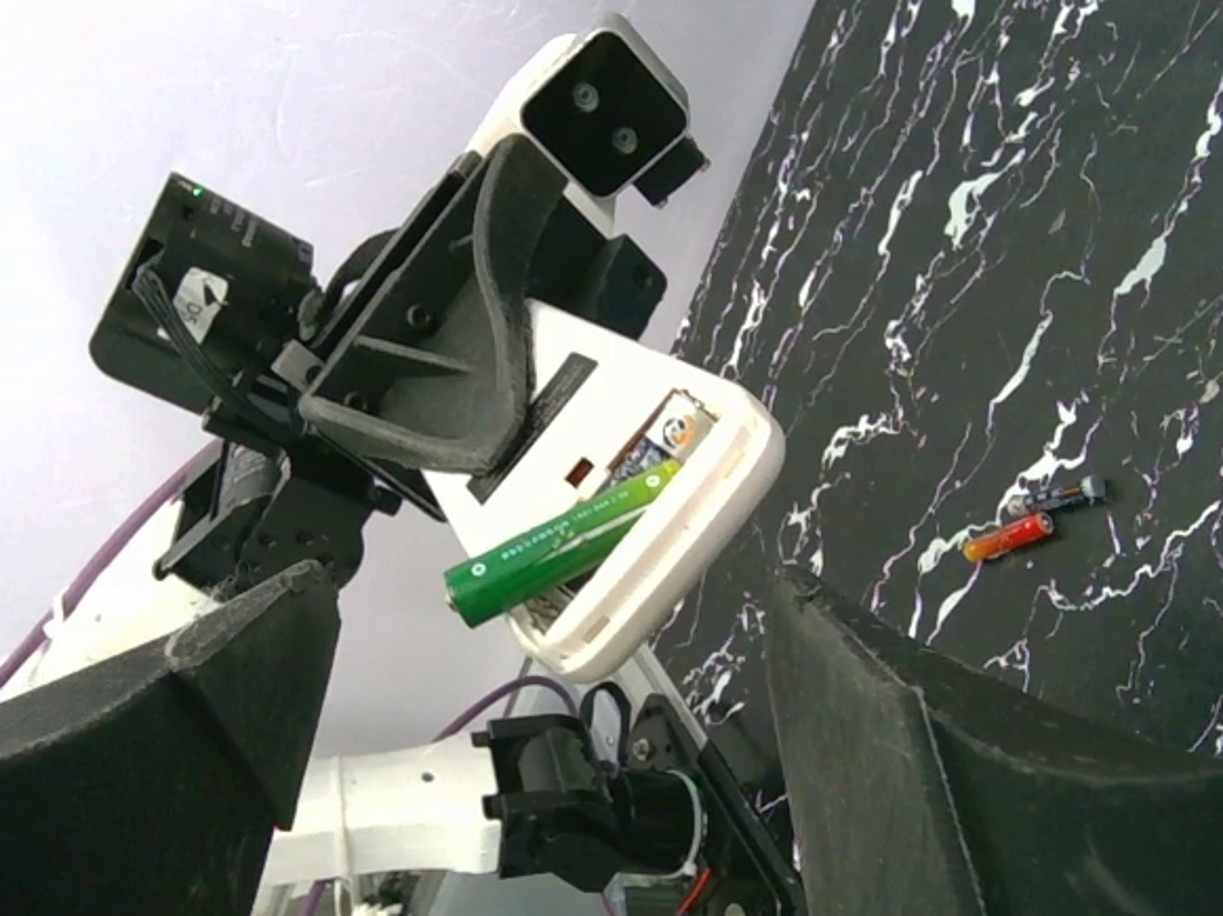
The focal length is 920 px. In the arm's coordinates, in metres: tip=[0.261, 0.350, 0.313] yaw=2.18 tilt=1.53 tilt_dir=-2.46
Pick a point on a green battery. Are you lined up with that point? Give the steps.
Green battery: at (556, 544)
Spot straight below the gripper: (542, 584)
Offset right in the picture ≈ 0.009 m
Offset up in the picture ≈ 0.002 m
Picture right, in the arm's axes = (cos(yaw), sin(yaw)) = (cos(2.18), sin(2.18)) = (-0.572, 0.820)
Picture up, in the arm's axes = (-sin(yaw), cos(yaw)) = (-0.820, -0.572)
Move = offset right × picture right + offset up × picture up = 0.009 × (-0.572, 0.820) + 0.002 × (-0.820, -0.572) = (-0.007, 0.006) m
New position = tip + move = (0.261, 0.350) + (-0.007, 0.006) = (0.254, 0.356) m
Length of the move = √((-0.007)² + 0.006²) = 0.009 m
Lined up (within 0.02 m)? 0.009 < 0.02, so yes
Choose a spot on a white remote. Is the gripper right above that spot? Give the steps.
White remote: at (697, 527)
Spot straight below the gripper: (542, 584)
Offset right in the picture ≈ 0.025 m
Offset up in the picture ≈ 0.001 m
Picture right, in the arm's axes = (cos(yaw), sin(yaw)) = (cos(2.18), sin(2.18)) = (-0.572, 0.820)
Picture up, in the arm's axes = (-sin(yaw), cos(yaw)) = (-0.820, -0.572)
Move = offset right × picture right + offset up × picture up = 0.025 × (-0.572, 0.820) + 0.001 × (-0.820, -0.572) = (-0.015, 0.020) m
New position = tip + move = (0.261, 0.350) + (-0.015, 0.020) = (0.246, 0.370) m
Length of the move = √((-0.015)² + 0.020²) = 0.025 m
Lined up (within 0.02 m)? 0.025 ≥ 0.02, so no
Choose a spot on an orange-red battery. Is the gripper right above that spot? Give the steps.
Orange-red battery: at (1005, 538)
Spot straight below the gripper: (542, 584)
Offset right in the picture ≈ -0.102 m (as if seen from straight overhead; perspective puts the point's pixel right of the landing spot)
Offset up in the picture ≈ 0.143 m
Picture right, in the arm's axes = (cos(yaw), sin(yaw)) = (cos(2.18), sin(2.18)) = (-0.572, 0.820)
Picture up, in the arm's axes = (-sin(yaw), cos(yaw)) = (-0.820, -0.572)
Move = offset right × picture right + offset up × picture up = -0.102 × (-0.572, 0.820) + 0.143 × (-0.820, -0.572) = (-0.059, -0.165) m
New position = tip + move = (0.261, 0.350) + (-0.059, -0.165) = (0.202, 0.185) m
Length of the move = √((-0.059)² + (-0.165)²) = 0.175 m
Lined up (within 0.02 m)? 0.175 ≥ 0.02, so no
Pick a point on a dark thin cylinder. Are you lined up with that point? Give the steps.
Dark thin cylinder: at (1066, 500)
Spot straight below the gripper: (542, 584)
Offset right in the picture ≈ -0.070 m (as if seen from straight overhead; perspective puts the point's pixel right of the landing spot)
Offset up in the picture ≈ 0.145 m
Picture right, in the arm's axes = (cos(yaw), sin(yaw)) = (cos(2.18), sin(2.18)) = (-0.572, 0.820)
Picture up, in the arm's axes = (-sin(yaw), cos(yaw)) = (-0.820, -0.572)
Move = offset right × picture right + offset up × picture up = -0.070 × (-0.572, 0.820) + 0.145 × (-0.820, -0.572) = (-0.079, -0.140) m
New position = tip + move = (0.261, 0.350) + (-0.079, -0.140) = (0.182, 0.210) m
Length of the move = √((-0.079)² + (-0.140)²) = 0.161 m
Lined up (within 0.02 m)? 0.161 ≥ 0.02, so no
